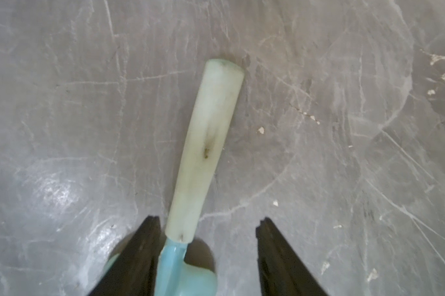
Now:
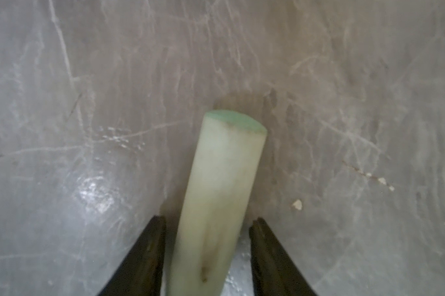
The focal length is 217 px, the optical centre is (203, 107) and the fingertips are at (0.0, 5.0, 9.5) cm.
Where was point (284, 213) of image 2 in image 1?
[253, 135]
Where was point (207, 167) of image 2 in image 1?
[209, 89]
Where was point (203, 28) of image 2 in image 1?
[204, 10]
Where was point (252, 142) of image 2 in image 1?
[236, 76]
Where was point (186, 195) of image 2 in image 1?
[194, 108]
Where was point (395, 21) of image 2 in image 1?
[322, 19]
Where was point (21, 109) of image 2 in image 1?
[74, 53]
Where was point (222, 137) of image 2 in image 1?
[219, 71]
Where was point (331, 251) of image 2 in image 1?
[281, 161]
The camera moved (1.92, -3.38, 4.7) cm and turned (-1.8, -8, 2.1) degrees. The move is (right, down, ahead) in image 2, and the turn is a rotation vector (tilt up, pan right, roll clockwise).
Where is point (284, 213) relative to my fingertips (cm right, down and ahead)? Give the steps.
In image 1: (253, 135)
Lens distortion: small
Corrected for the turn = (253, 135) rotated by (1.8, 8, -2.1) degrees = (287, 127)
Parallax in y = 127 - 213 = -86 px
Pixels from centre = 127 - 107 = 20 px
Depth = (focal length · move down - pixels from centre · move ahead) / parallax = (217 · (-3.38) - 20 · 4.7) / (-86) = (-733.46 - 94) / (-86) = -827.46 / (-86) = 9.6 cm
Right of the camera ≈ 3.6 cm
Down from the camera ≈ 4.4 cm
From the fingertips = (right, down, depth) - fingertips = (3.6, 4.4, 9.6) - (0.0, 5.0, 9.5) = (3.6, -0.6, 0.1) cm
Between the fingers? maybe
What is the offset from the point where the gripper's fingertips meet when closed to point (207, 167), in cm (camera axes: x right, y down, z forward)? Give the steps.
In image 1: (209, 89)
Lens distortion: small
Corrected for the turn = (209, 89) rotated by (1.8, 8, -2.1) degrees = (239, 81)
Parallax in y = 81 - 167 = -86 px
Pixels from centre = 81 - 107 = -26 px
Depth = (focal length · move down - pixels from centre · move ahead) / parallax = (217 · (-3.38) - (-26) · 4.7) / (-86) = (-733.46 - (-122.2)) / (-86) = -611.26 / (-86) = 7.1 cm
Right of the camera = (x - centre x) · depth / focal length = (207 - 203) · 7.1 / 217 = 0.1 cm
Down from the camera = (y - centre y) · depth / focal length = (167 - 107) · 7.1 / 217 = 2.0 cm
From the fingertips = (right, down, depth) - fingertips = (0.1, 2.0, 7.1) - (0.0, 5.0, 9.5) = (0.1, -3.0, -2.4) cm
Between the fingers? no
